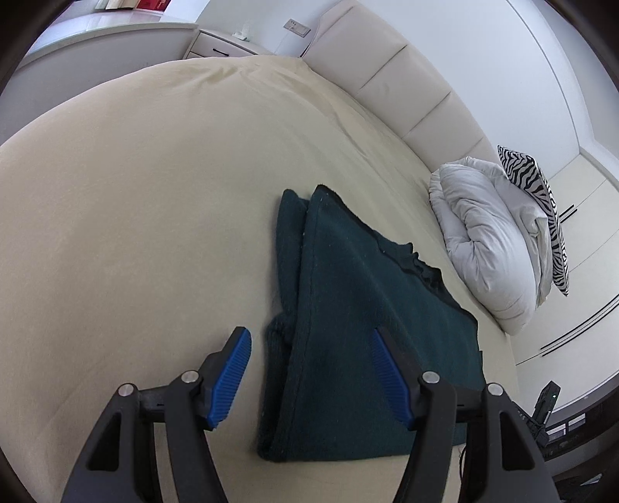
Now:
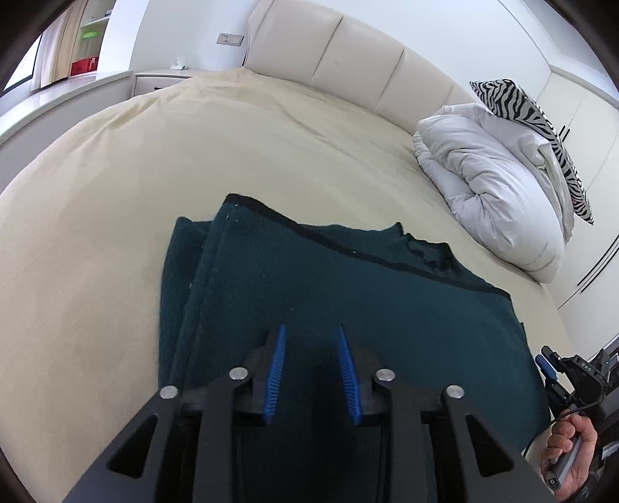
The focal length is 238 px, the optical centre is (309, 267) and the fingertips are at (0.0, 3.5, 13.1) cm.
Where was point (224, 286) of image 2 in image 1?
[321, 249]
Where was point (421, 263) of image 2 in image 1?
[420, 275]
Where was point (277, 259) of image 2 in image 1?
[349, 238]
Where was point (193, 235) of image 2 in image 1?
[298, 206]
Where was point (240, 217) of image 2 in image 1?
[328, 202]
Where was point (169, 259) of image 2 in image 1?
[281, 218]
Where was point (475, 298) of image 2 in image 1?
[452, 314]
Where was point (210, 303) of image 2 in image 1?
[315, 261]
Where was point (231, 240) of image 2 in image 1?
[324, 217]
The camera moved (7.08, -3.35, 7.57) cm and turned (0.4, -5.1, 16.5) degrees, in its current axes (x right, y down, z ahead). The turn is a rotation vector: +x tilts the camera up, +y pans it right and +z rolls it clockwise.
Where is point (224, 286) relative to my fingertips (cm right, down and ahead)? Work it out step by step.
Same point in image 1: (321, 249)
Lens distortion: small
Without the rotation = (321, 249) rotated by (-0.4, 5.1, -16.5) degrees = (337, 245)
Shift in x = 337 - 224 = 113 px
Pixels from centre = 337 - 309 = 28 px
Depth = (focal length × move right - pixels from centre × move ahead) / shift = (238 × 7.08 - 28 × 7.57) / 113 = (1685.04 - 211.96) / 113 = 1473.08 / 113 = 13.0 cm
Right of the camera ≈ -4.9 cm
Down from the camera ≈ 1.1 cm
Offset = (right, down, depth) - fingertips = (-4.9, 1.1, 13.0) - (0.0, 3.5, 13.1) = (-4.9, -2.4, -0.1) cm
Between the fingers? no
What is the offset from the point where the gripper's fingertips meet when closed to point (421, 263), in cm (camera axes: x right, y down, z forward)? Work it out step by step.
Same point in image 1: (420, 275)
Lens distortion: too large to triangulate
Estimated depth ≈ 24.8 cm
Right of the camera ≈ 12.6 cm
Down from the camera ≈ -0.5 cm
Offset = (right, down, depth) - fingertips = (12.6, -0.5, 24.8) - (0.0, 3.5, 13.1) = (12.6, -4.0, 11.7) cm
Between the fingers? no
